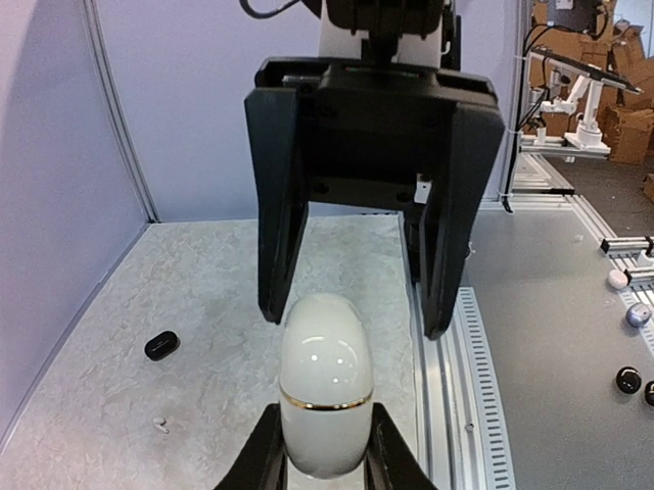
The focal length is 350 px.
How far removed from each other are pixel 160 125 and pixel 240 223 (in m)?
0.35

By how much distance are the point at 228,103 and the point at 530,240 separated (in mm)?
788

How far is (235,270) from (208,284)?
67 mm

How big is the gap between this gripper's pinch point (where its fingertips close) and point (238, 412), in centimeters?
44.1

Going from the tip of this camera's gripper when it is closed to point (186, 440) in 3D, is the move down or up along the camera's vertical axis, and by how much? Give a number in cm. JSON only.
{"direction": "down", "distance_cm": 24.1}

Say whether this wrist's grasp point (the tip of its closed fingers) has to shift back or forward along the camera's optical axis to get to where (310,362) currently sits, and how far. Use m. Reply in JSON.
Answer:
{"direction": "back", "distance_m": 0.021}

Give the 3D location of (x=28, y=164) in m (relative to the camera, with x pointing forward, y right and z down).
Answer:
(0.533, -0.617, -0.157)

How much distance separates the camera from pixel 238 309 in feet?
2.10

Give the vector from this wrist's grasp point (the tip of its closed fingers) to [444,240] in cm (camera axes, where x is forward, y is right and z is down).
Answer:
(1.4, 3.8, -5.3)

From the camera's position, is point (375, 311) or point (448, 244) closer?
point (448, 244)

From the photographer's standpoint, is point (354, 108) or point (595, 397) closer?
point (354, 108)

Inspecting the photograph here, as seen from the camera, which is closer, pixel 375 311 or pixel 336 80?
pixel 336 80

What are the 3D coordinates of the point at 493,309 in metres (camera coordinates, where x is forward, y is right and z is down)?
(0.568, 0.304, 0.126)

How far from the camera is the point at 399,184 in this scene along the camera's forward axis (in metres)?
0.15

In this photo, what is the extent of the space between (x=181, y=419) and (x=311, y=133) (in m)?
0.49

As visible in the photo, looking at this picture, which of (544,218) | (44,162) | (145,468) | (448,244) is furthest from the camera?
(544,218)

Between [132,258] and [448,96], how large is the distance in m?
0.89

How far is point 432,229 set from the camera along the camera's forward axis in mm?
141

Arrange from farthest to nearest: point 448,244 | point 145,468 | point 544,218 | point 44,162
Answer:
point 544,218, point 44,162, point 145,468, point 448,244

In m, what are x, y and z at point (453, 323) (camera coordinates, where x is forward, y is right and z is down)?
(0.558, 0.222, 0.142)

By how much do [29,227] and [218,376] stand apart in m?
0.51

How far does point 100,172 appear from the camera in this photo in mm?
775

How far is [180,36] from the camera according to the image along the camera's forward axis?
686 millimetres

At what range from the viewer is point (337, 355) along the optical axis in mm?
72

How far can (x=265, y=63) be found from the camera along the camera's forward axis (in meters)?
0.13

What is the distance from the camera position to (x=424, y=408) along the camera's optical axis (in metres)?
0.44

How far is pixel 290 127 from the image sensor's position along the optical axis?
11.4 centimetres
